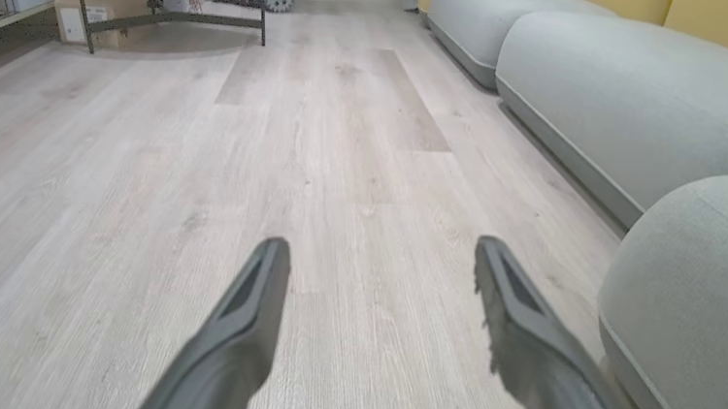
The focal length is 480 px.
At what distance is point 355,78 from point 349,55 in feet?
1.122

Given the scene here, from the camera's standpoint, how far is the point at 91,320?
0.762 m

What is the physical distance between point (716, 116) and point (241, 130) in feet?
3.838

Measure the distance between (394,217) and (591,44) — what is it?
29.14 inches

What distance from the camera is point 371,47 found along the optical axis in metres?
2.381

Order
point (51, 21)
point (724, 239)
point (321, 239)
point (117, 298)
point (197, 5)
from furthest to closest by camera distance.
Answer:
point (197, 5), point (51, 21), point (321, 239), point (117, 298), point (724, 239)

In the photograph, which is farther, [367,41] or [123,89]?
[367,41]

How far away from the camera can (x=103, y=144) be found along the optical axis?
1.277 m

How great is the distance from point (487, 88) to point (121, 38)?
156.8 cm

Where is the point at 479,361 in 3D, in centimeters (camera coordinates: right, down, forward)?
(17.9, 24.4, 73.0)

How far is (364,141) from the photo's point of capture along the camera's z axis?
1.408m

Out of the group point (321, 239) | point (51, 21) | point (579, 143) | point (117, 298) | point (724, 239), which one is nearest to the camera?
point (724, 239)

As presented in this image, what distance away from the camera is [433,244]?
98.8cm

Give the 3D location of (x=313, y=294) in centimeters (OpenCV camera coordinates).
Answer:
(-8.9, 15.6, 84.1)

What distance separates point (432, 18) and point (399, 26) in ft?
1.070

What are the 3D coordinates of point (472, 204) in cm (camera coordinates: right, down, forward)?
(26.1, 0.0, 114.1)

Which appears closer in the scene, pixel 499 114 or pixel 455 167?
pixel 455 167

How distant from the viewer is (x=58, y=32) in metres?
2.196

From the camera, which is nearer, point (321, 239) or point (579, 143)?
point (321, 239)

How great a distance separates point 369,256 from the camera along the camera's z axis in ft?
3.077

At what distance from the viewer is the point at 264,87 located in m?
1.758

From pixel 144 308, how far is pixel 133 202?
13.60 inches

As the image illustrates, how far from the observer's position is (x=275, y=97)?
5.492ft
